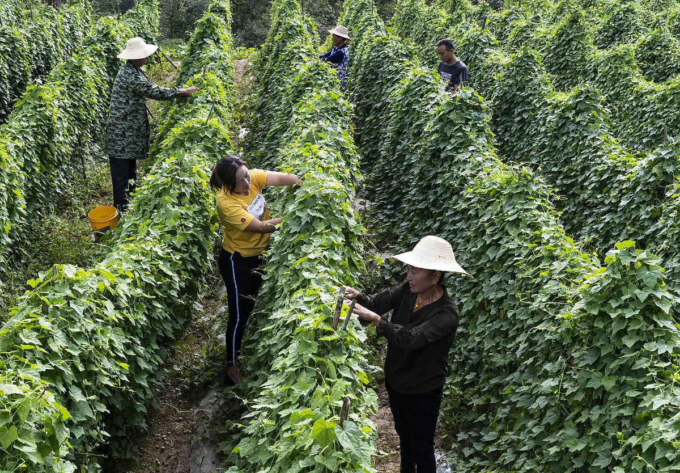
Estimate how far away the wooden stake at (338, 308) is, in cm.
329.9
